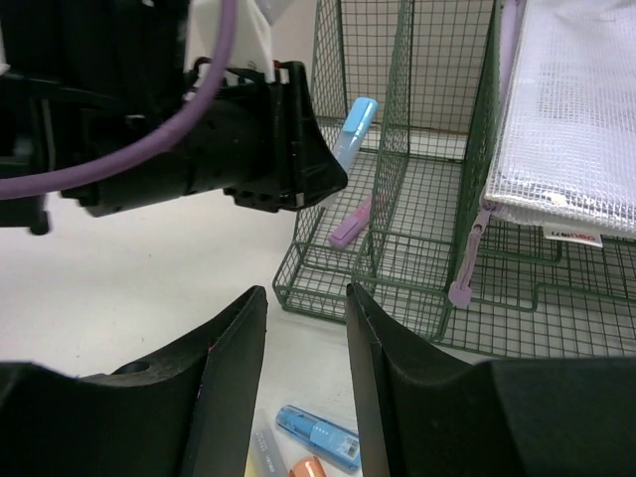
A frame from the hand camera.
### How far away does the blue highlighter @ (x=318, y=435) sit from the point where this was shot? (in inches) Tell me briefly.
The camera is 13.2 inches from the blue highlighter @ (x=318, y=435).

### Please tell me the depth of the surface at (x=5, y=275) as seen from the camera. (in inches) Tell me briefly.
Approximately 20.7 inches.

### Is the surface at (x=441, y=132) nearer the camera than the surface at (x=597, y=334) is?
no

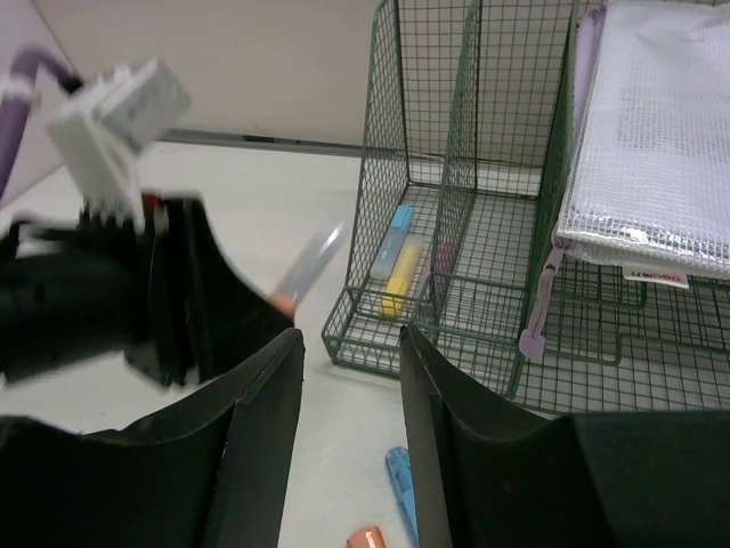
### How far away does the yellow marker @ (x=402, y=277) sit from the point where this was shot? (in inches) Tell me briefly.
The camera is 19.1 inches from the yellow marker @ (x=402, y=277).

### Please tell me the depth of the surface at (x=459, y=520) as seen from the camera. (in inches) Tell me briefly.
Approximately 2.5 inches.

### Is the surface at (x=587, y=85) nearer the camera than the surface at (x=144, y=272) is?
no

